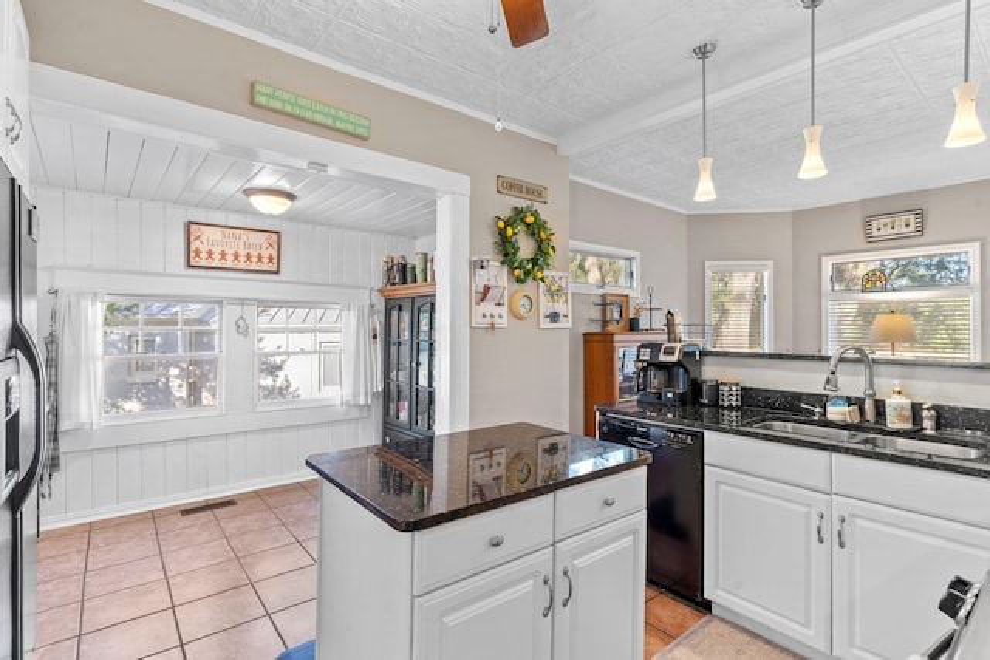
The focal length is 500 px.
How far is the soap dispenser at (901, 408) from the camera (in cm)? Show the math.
Edge pixels: (897, 382), (900, 429)
True span ~ 20.0 cm
Span in pixels = sqrt((900 - 897)**2 + (429 - 382)**2) = 47 px
Distance = focal length * true span / span in pixels = 500 * 20.0 / 47 = 212.8 cm
